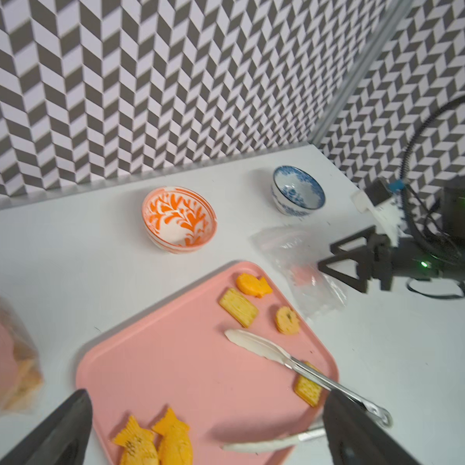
> Should the gripper be moved down or up in the picture so that it moves toward the fish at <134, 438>?
down
> Vertically in the frame, which direction is the pink tray at <173, 362> from the fish: down or up?
up
> gripper needs to line up with the pink tray at <173, 362>. which way should it move sideways, left or right?
left
> So in this frame, is the fish off to the right or the left of the gripper?
left
